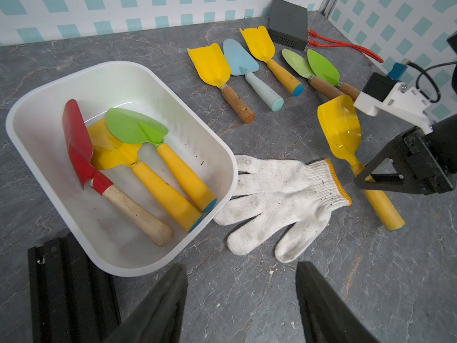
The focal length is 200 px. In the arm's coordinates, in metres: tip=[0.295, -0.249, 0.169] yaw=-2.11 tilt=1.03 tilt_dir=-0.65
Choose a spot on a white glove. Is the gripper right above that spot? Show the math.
White glove: at (283, 200)
Where the gripper would land: (214, 284)
Gap right in the picture: about 0.092 m
Gap up in the picture: about 0.098 m
Picture right, in the arm's axes = (cos(yaw), sin(yaw)) = (cos(-2.11), sin(-2.11)) = (-0.513, -0.858)
Picture up, in the arm's axes = (-sin(yaw), cos(yaw)) = (0.858, -0.513)
Move = gap right * picture right + gap up * picture up = 0.092 * (-0.513, -0.858) + 0.098 * (0.858, -0.513) = (0.037, -0.129) m
New position = tip + move = (0.295, -0.249) + (0.037, -0.129) = (0.332, -0.378) m
Length of the move = sqrt(0.037^2 + (-0.129)^2) = 0.134 m
Lined up (within 0.02 m)? 0.134 >= 0.02, so no
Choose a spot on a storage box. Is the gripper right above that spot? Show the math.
Storage box: at (37, 115)
Where the gripper would land: (214, 284)
Gap right in the picture: about -0.221 m
Gap up in the picture: about 0.158 m
Picture right, in the arm's axes = (cos(yaw), sin(yaw)) = (cos(-2.11), sin(-2.11)) = (-0.513, -0.858)
Picture up, in the arm's axes = (-sin(yaw), cos(yaw)) = (0.858, -0.513)
Move = gap right * picture right + gap up * picture up = -0.221 * (-0.513, -0.858) + 0.158 * (0.858, -0.513) = (0.249, 0.109) m
New position = tip + move = (0.295, -0.249) + (0.249, 0.109) = (0.544, -0.140) m
Length of the move = sqrt(0.249^2 + 0.109^2) = 0.272 m
Lined up (within 0.02 m)? 0.272 >= 0.02, so no
